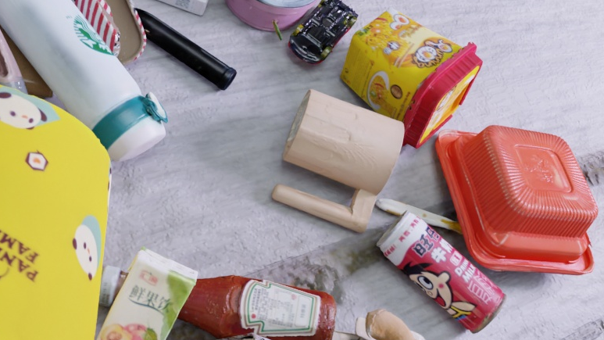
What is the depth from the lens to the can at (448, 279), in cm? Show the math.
Opposite edges: (391, 226), (494, 317)
Actual span across the view ≈ 14.0 cm
Apparent span = √((494 - 391)² + (317 - 226)²) = 137 px
Focal length ≈ 720 px
Distance = focal length × actual span / apparent span = 720 × 14.0 / 137 = 73.6 cm
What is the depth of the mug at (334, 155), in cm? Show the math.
Opposite edges: (358, 106), (316, 217)
Actual span across the view ≈ 12.2 cm
Apparent span = √((358 - 316)² + (217 - 106)²) = 119 px
Distance = focal length × actual span / apparent span = 720 × 12.2 / 119 = 73.8 cm
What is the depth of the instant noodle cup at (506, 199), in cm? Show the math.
Opposite edges: (452, 200), (595, 200)
Actual span across the view ≈ 15.8 cm
Apparent span = 595 - 452 = 143 px
Distance = focal length × actual span / apparent span = 720 × 15.8 / 143 = 79.6 cm
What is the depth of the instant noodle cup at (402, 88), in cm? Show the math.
Opposite edges: (363, 26), (452, 117)
Actual span across the view ≈ 14.3 cm
Apparent span = √((452 - 363)² + (117 - 26)²) = 127 px
Distance = focal length × actual span / apparent span = 720 × 14.3 / 127 = 81.1 cm
